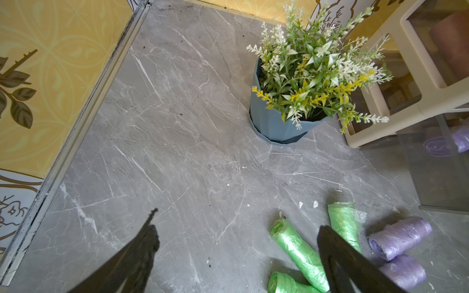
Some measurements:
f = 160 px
the stored lilac roll at column 403, row 234 overall length: 10.5cm
the stored lilac roll at column 403, row 234 z distance from camera: 27.6cm
